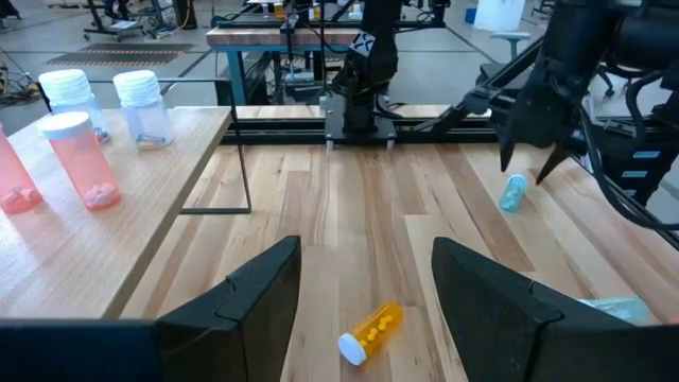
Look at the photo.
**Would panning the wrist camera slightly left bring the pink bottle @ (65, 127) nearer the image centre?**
yes

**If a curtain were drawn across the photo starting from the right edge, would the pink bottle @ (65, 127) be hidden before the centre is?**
no

